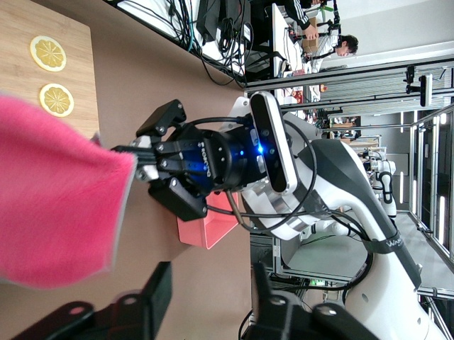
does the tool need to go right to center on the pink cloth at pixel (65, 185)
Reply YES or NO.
NO

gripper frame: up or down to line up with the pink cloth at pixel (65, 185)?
Up.

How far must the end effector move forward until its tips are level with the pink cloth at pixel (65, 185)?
Approximately 2.4 centimetres.

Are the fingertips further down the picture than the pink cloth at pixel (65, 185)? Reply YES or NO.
YES.

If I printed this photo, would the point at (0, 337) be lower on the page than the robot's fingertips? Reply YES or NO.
YES.

